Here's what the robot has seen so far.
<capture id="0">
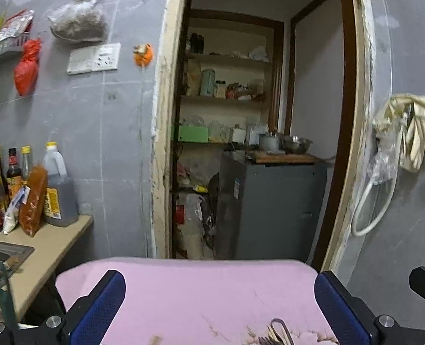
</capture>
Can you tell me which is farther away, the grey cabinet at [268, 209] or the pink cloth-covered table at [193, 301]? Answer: The grey cabinet
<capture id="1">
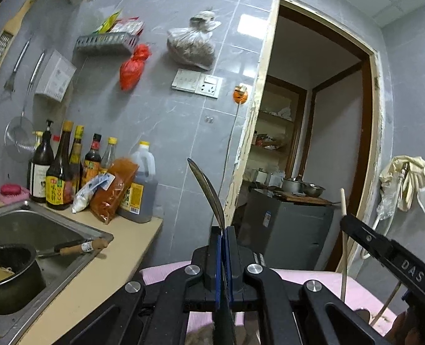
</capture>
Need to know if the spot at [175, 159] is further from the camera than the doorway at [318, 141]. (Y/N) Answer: N
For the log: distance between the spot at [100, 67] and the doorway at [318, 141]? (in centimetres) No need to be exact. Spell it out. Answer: One hundred eighty-two centimetres
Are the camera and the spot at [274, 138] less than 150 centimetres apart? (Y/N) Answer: N
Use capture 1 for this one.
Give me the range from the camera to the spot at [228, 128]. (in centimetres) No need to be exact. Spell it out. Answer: Sixty-seven centimetres
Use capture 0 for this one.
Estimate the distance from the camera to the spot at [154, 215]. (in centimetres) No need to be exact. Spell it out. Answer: Seventy-three centimetres
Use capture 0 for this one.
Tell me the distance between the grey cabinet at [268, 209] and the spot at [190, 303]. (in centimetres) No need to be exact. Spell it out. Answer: Eighty-seven centimetres
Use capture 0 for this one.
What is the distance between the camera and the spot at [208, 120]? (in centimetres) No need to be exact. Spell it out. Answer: Two hundred four centimetres
